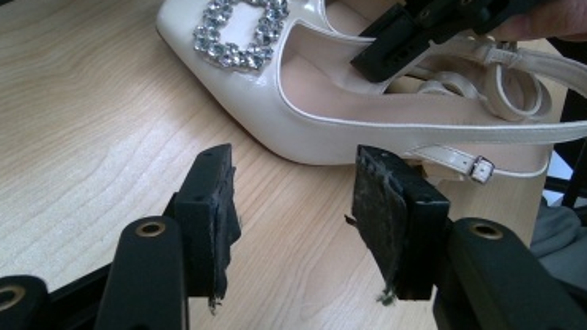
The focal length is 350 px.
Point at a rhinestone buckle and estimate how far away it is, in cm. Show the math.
Position in the image: (224, 53)
Edges: (204, 14), (275, 41)
Apparent size = sqrt((275 - 204)^2 + (41 - 14)^2) = 76 px
Physical size: about 3.9 cm
Distance = focal length * physical size / apparent size = 350 * 3.9 / 76 = 18.0 cm
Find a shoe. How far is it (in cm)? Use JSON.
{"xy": [318, 124], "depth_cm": 17.8}
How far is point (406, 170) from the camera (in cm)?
8.8
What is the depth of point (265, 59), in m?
0.176
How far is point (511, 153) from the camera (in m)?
0.192
